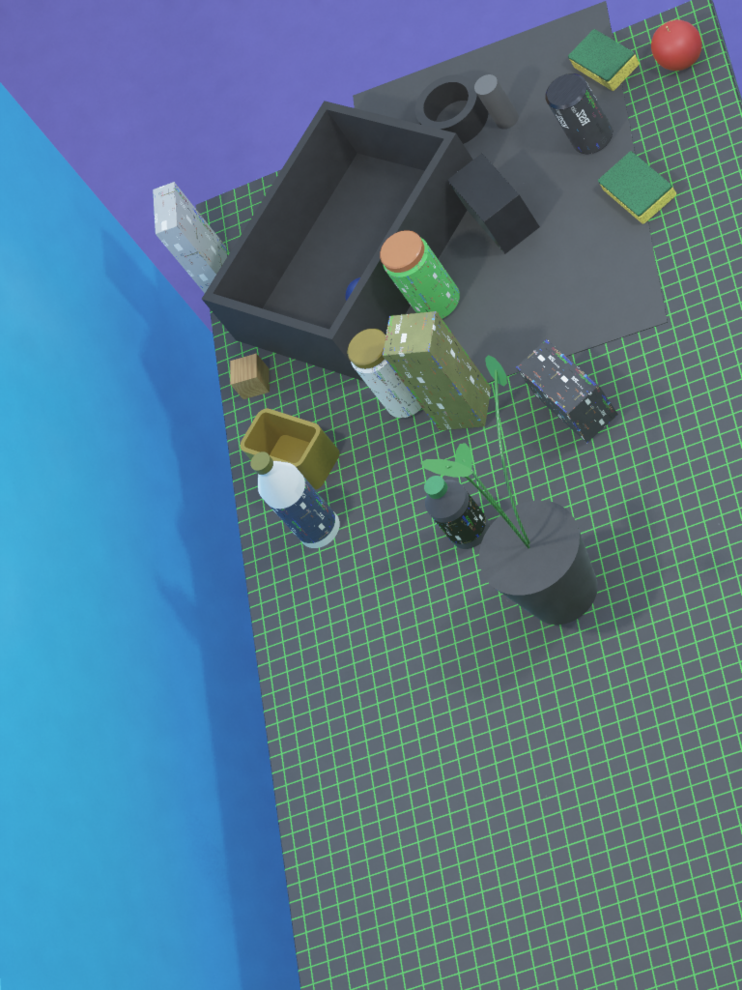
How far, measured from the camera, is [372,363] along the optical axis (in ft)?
13.23

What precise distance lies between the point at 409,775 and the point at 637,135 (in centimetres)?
106.7

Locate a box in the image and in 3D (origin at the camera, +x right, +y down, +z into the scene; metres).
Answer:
(566, 391), at (0.275, -0.146, 3.952)

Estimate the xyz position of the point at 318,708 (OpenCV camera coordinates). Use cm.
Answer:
(-7.4, 30.0, 395.9)

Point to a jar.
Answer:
(381, 373)

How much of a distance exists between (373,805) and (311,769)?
0.12m

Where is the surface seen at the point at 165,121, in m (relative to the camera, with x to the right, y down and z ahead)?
(-0.442, -0.803, 6.038)

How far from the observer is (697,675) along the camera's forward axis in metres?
3.73

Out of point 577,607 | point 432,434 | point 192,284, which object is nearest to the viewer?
point 577,607

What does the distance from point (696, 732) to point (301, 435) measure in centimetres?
83.3

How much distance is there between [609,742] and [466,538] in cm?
39.6

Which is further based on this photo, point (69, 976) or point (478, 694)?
point (478, 694)

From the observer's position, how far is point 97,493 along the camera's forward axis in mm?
4058

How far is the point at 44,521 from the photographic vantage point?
12.584ft

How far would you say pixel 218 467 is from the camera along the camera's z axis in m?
4.62

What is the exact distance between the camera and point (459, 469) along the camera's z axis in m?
3.59

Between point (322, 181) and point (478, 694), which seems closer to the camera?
point (478, 694)

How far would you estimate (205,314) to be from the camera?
570.8 centimetres

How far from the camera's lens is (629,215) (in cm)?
416.7
